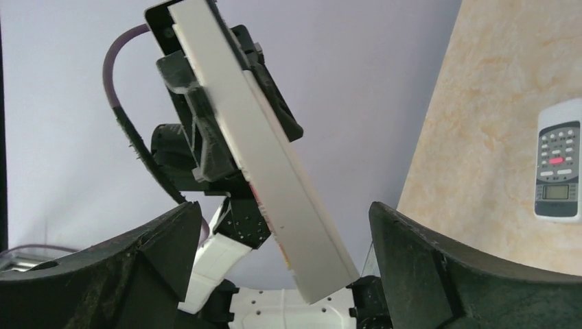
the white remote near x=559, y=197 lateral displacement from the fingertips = 0.289 metres right
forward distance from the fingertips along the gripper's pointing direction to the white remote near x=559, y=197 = 0.095 metres
